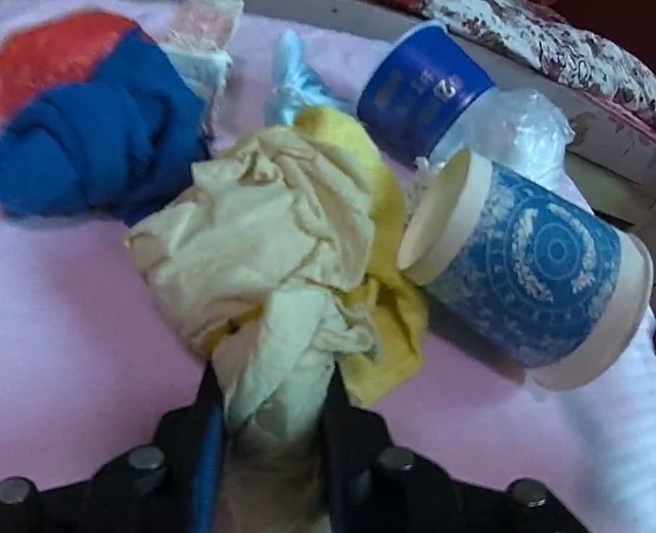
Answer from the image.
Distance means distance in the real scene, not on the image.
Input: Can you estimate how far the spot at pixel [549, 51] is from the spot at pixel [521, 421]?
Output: about 56.4 cm
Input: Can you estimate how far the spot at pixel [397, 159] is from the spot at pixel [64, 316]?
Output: about 20.4 cm
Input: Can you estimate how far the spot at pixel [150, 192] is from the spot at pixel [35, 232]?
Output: about 5.0 cm
